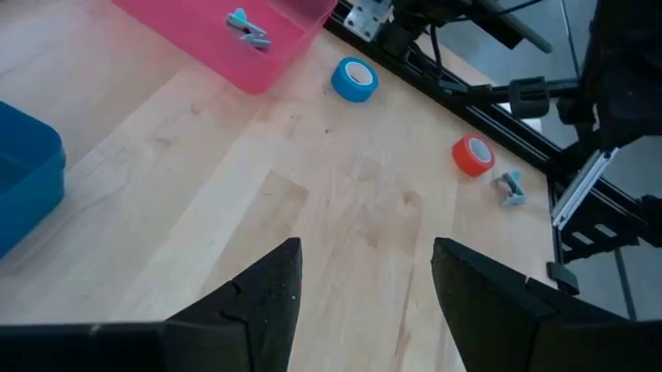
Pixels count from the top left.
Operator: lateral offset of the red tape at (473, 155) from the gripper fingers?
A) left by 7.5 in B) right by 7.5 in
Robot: B
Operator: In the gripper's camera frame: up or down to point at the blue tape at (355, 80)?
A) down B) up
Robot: B
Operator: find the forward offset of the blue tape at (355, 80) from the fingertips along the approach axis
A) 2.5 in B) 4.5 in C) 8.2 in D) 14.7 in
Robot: D
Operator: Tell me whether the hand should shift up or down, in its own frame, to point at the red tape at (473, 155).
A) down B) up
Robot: A
